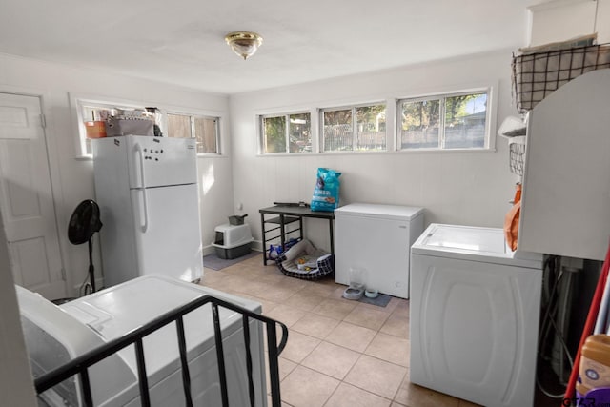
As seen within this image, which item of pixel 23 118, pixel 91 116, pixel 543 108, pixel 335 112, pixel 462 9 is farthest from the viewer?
pixel 335 112

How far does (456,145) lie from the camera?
3.30 metres

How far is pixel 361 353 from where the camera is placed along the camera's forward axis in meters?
2.33

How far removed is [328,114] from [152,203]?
7.48ft

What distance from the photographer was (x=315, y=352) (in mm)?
2357

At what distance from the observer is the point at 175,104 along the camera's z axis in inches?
158

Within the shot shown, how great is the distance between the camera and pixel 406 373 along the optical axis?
6.89 ft

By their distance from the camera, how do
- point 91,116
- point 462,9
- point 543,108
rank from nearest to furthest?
1. point 543,108
2. point 462,9
3. point 91,116

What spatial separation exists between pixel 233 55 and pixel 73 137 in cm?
176

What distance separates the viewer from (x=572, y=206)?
1.40 meters

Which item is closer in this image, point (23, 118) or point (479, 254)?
point (479, 254)

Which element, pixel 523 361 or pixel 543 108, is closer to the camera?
pixel 543 108

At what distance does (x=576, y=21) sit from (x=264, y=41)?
1.97 metres

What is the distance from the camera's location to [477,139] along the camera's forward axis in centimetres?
319

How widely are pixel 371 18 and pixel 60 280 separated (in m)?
3.54

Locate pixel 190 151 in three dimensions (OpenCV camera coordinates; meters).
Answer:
(-1.22, -0.55, 3.44)

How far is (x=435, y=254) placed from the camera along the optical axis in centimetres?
180

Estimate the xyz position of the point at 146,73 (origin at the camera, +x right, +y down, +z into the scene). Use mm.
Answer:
(-1651, -1348, 3377)

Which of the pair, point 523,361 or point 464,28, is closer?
point 523,361

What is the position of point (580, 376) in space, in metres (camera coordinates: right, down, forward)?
(0.82, 0.52, 0.97)

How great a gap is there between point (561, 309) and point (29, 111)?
4166 mm

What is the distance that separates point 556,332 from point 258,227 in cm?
362

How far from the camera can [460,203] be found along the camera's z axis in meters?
3.24
